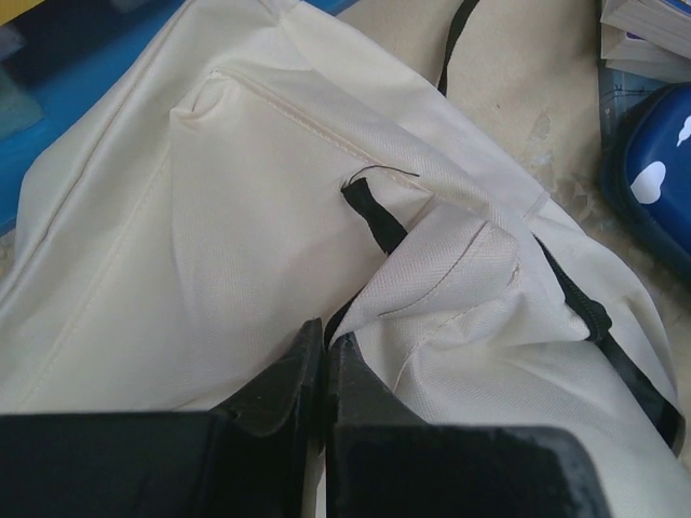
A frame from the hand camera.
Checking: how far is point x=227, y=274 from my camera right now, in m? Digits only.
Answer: 0.191
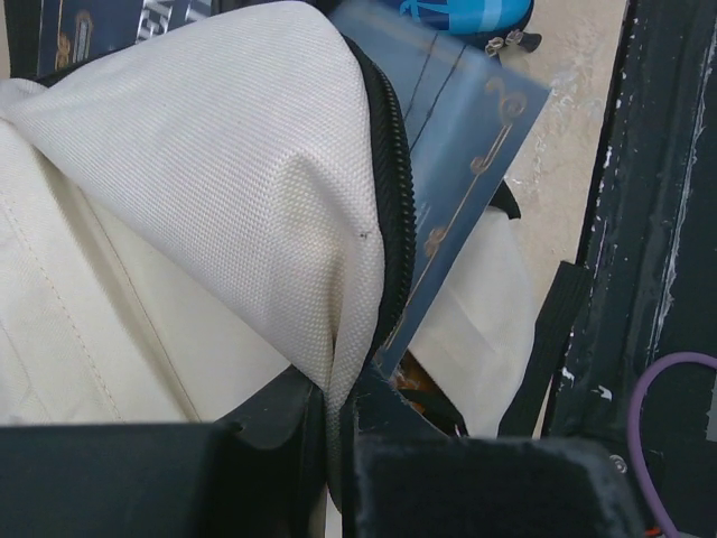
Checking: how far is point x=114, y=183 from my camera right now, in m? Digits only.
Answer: 0.127
